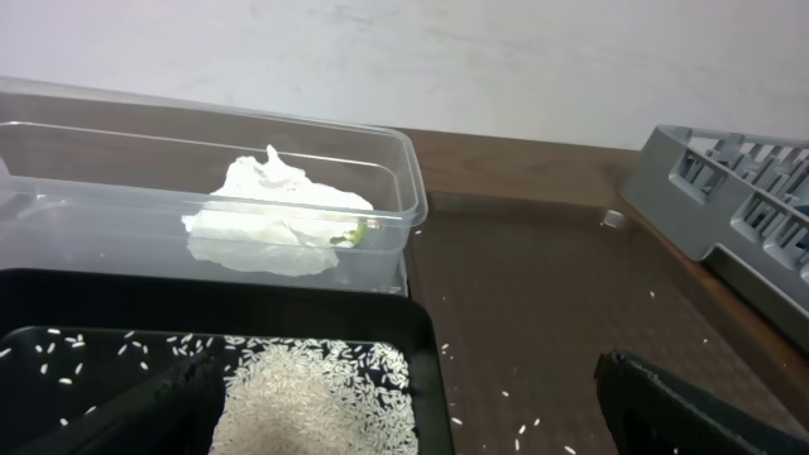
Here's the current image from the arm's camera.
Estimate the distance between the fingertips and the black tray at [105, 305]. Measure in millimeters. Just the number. 243
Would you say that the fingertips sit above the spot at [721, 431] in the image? yes
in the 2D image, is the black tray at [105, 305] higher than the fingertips yes
